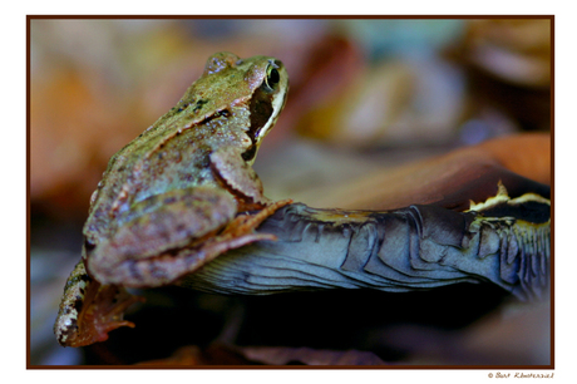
> What depth does the camera see the frog at pixel (177,196) at? Roughly is fine.
6 cm
